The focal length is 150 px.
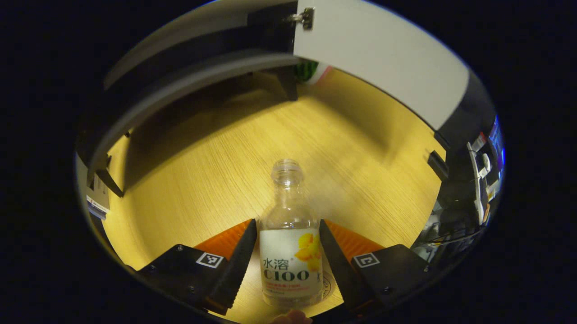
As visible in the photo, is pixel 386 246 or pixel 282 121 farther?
pixel 282 121

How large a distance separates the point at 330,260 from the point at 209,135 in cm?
27.9

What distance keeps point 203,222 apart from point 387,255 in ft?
0.679

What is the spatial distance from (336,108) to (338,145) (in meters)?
0.118

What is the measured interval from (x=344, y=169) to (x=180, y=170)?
0.267 meters

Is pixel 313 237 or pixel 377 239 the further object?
pixel 377 239

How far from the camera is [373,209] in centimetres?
17.4

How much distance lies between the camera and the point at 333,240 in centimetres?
10.4

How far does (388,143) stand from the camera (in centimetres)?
24.1

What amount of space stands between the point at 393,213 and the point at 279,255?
186mm

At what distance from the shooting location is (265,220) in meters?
0.142

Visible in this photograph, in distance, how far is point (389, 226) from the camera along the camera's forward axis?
159mm

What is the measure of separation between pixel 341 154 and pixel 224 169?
0.185m

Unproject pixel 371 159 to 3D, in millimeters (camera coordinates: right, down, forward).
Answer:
(142, -9, 217)

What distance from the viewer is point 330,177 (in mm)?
200

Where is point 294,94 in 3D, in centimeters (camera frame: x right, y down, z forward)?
(1.4, -17.2, 27.7)

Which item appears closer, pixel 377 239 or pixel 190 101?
pixel 377 239

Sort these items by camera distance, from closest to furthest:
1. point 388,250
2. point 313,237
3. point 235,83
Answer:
point 388,250 → point 313,237 → point 235,83

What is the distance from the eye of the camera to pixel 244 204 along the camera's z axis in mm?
176

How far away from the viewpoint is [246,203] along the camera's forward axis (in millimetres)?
176

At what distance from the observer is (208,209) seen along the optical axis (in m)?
0.168

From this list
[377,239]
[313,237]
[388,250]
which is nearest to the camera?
[388,250]

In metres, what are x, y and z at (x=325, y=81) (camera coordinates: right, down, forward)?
(0.111, -0.282, 0.354)
